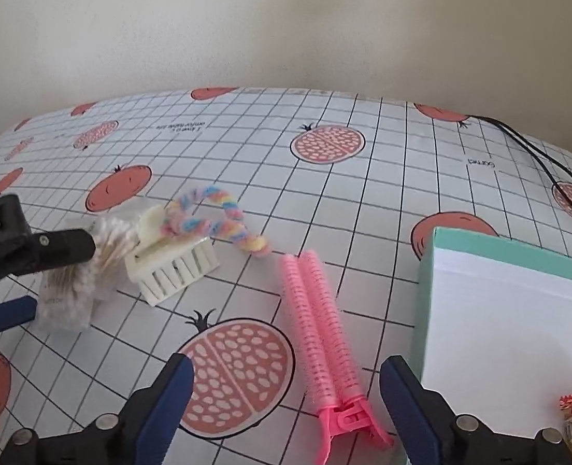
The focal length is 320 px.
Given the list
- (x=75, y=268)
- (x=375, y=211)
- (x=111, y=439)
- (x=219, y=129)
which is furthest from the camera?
(x=219, y=129)

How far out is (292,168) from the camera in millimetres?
259

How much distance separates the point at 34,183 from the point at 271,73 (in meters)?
0.364

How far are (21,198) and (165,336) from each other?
0.322 m

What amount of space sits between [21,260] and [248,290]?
125mm

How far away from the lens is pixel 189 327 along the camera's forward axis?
0.168 m

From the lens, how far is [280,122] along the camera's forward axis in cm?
31.8

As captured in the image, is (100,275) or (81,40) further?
(81,40)

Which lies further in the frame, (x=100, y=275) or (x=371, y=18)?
(x=371, y=18)

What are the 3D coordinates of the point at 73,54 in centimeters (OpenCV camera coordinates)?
(-44.0, -39.7, 48.8)

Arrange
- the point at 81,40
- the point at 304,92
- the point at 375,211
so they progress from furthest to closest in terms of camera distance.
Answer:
the point at 81,40, the point at 304,92, the point at 375,211

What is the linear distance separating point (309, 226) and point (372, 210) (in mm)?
47

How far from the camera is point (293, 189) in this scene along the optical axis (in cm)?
24.1

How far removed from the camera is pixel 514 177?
241 mm

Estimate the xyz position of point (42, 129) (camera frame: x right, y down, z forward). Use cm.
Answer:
(-47.5, -22.3, 47.2)

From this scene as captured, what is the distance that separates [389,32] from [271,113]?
0.192 metres

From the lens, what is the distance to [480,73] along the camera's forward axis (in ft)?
1.048

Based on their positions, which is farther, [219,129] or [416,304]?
[219,129]

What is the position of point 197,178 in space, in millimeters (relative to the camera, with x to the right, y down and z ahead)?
(-75, -47, 264)

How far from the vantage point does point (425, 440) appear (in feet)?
0.208

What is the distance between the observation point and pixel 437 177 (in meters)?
0.241

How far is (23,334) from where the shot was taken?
0.170 metres

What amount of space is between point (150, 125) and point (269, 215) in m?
0.242
